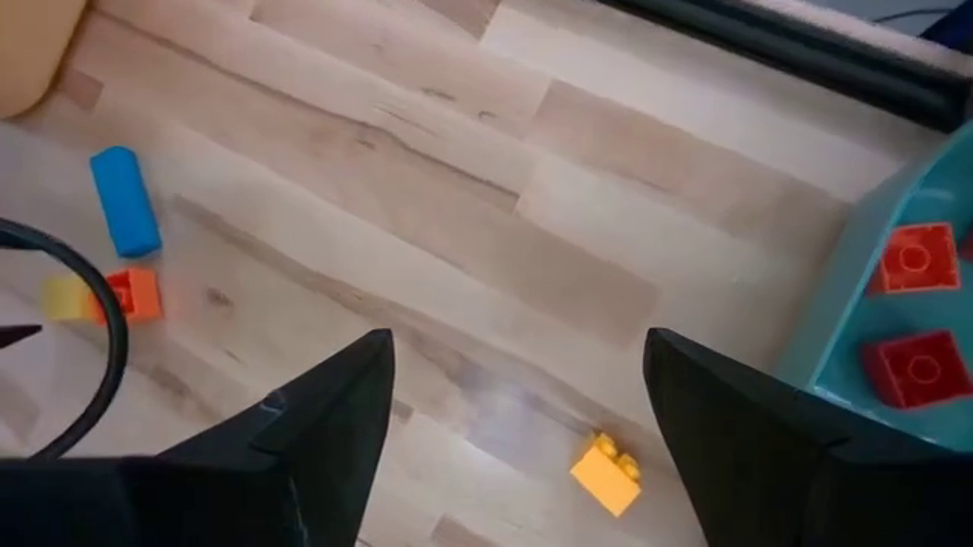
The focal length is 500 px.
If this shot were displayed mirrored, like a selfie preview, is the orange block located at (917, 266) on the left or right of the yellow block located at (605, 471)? Left
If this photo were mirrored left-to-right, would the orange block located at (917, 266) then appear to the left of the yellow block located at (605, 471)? Yes
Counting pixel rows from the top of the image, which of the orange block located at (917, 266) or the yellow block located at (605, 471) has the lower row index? The orange block
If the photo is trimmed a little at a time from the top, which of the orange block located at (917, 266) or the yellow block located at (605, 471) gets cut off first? The orange block
